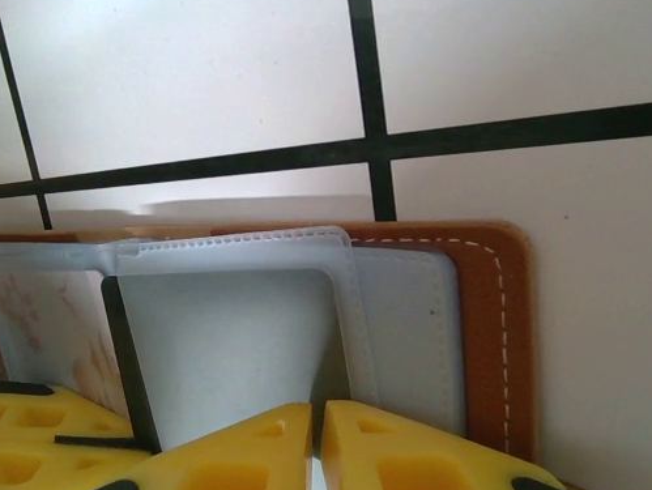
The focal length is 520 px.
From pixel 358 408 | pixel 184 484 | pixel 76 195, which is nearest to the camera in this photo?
pixel 184 484

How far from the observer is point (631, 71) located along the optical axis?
0.203 feet

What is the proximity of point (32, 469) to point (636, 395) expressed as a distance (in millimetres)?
111

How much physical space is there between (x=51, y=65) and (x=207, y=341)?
0.075 meters

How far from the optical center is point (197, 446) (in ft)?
0.237

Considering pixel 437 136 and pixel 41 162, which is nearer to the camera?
pixel 437 136

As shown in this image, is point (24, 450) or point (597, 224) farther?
point (24, 450)

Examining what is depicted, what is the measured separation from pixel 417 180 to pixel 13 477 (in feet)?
0.327

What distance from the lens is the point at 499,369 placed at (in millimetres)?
77

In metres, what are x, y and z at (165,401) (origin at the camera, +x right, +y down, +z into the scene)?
(-0.034, 0.033, 0.110)

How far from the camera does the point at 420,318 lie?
80 millimetres

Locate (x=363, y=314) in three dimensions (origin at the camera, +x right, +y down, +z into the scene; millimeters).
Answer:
(6, 11, 84)

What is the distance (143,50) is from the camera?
10.2 centimetres

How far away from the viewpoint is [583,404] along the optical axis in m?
0.075

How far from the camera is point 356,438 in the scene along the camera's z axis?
0.245 ft

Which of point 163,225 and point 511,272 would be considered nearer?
point 511,272

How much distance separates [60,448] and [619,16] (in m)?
0.125

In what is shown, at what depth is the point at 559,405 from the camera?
0.253 feet

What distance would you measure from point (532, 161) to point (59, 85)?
0.347 ft

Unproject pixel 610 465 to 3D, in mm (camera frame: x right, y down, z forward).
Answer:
(41, 32, 76)

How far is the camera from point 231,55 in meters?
0.091

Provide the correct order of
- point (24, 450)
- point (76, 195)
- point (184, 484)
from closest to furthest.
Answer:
point (184, 484), point (24, 450), point (76, 195)

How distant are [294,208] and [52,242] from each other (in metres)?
0.078
